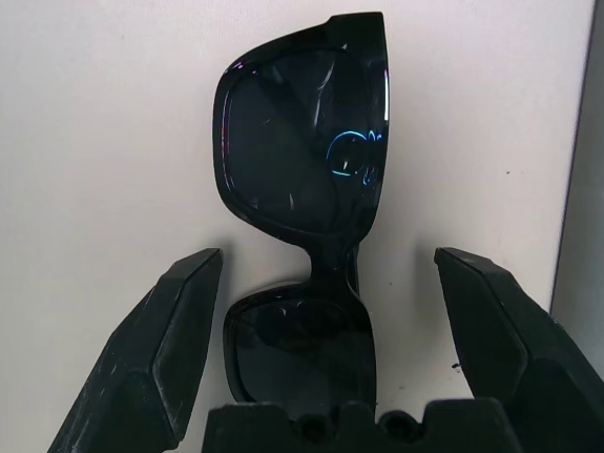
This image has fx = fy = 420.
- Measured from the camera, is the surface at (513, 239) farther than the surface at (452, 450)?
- yes
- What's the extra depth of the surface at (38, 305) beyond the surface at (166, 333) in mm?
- 53 millimetres
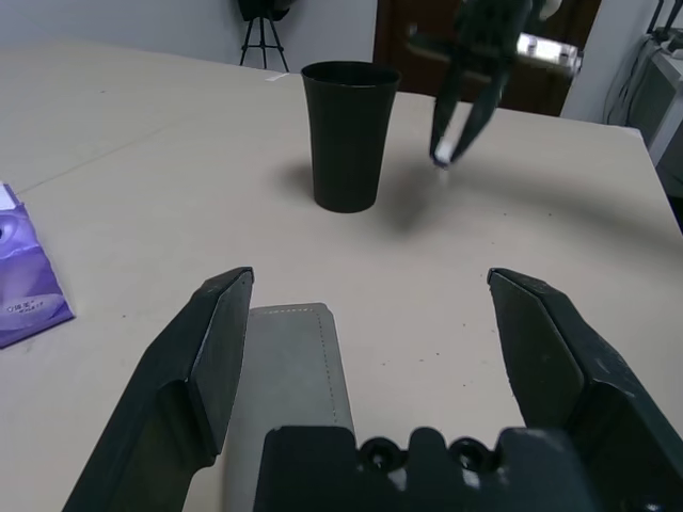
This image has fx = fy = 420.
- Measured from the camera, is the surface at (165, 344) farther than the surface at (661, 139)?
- no
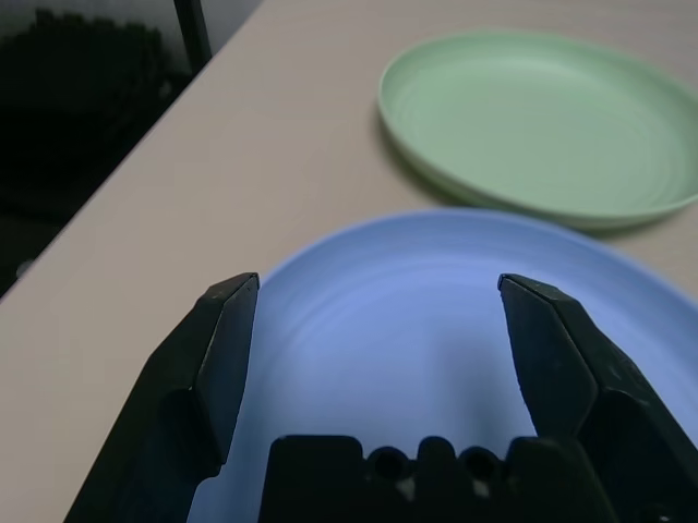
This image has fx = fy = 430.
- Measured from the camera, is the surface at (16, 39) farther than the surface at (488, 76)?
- yes
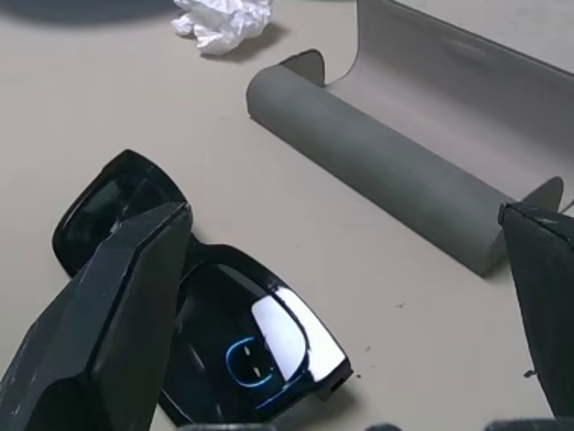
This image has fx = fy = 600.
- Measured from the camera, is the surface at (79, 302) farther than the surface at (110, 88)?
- no
